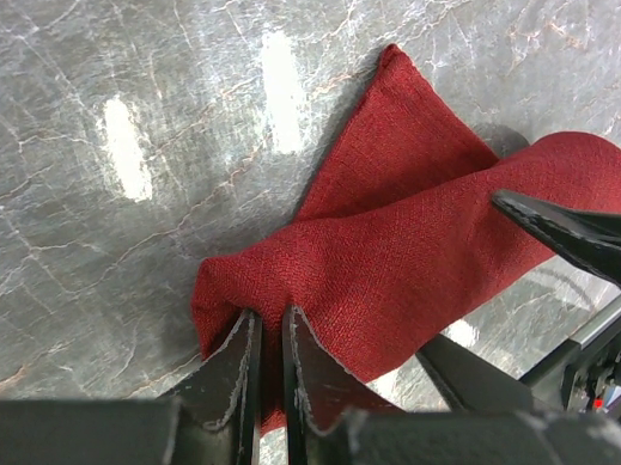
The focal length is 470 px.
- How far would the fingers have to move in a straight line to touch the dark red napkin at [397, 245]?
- 5.9cm
